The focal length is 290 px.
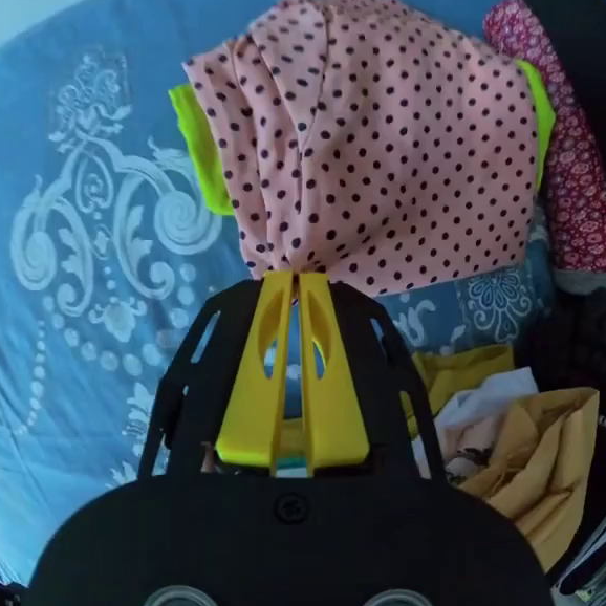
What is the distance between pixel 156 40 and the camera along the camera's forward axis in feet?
0.81

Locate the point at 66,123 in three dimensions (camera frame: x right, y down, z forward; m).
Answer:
(-0.293, -0.217, 0.247)

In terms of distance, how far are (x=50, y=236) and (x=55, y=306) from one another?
0.268 feet

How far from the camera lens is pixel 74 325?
269 millimetres

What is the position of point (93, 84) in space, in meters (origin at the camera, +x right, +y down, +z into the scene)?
(-0.265, -0.271, 0.247)

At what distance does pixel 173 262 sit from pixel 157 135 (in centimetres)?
14.0

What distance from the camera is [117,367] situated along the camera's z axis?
0.28 metres

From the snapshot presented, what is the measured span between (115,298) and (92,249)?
0.200 feet

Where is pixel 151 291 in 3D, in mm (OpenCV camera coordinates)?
(-154, -10, 276)

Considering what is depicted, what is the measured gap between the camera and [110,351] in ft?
0.90

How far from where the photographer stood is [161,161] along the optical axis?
10.36 inches

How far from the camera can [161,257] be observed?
0.899ft

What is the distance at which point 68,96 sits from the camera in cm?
24.5

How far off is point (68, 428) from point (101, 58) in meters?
0.48

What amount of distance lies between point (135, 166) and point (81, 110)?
131 mm

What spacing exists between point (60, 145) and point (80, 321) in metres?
0.22

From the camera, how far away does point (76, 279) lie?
265mm

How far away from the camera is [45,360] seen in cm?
26.7
